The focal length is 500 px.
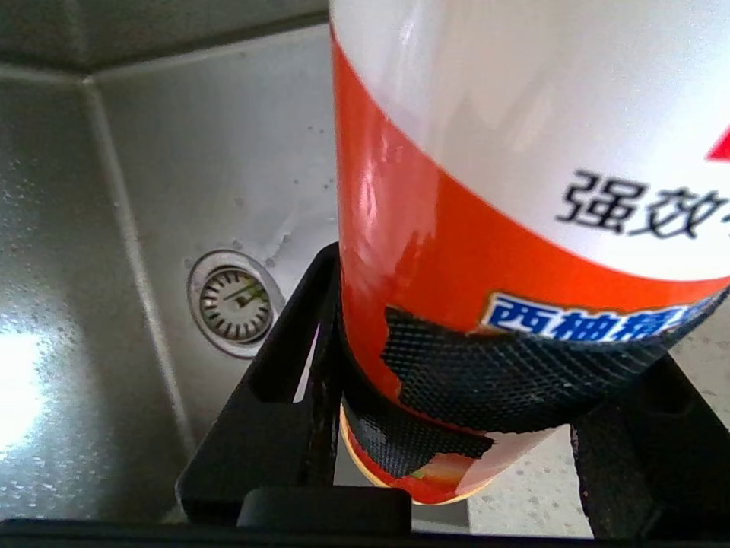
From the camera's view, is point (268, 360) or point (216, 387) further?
point (216, 387)

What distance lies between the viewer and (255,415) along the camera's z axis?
0.09 meters

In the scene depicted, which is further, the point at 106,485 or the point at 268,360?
the point at 106,485

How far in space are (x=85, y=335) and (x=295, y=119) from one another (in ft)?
0.95

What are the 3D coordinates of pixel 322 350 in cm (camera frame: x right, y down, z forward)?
(-0.8, 1.5, 9.8)

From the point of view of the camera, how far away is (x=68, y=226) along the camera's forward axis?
1.596 ft

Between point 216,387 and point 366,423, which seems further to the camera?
point 216,387

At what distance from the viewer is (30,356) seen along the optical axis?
0.45 metres

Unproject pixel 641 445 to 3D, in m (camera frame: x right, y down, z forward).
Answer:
(0.045, 0.028, 0.077)

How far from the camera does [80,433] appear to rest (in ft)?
1.60

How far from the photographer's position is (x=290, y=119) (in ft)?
1.44

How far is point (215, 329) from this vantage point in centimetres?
53.5

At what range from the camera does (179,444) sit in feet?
1.93

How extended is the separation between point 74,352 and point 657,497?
0.52m

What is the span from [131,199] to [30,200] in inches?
3.66

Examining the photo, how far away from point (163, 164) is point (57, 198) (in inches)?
3.82

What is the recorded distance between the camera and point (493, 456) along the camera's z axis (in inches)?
3.75
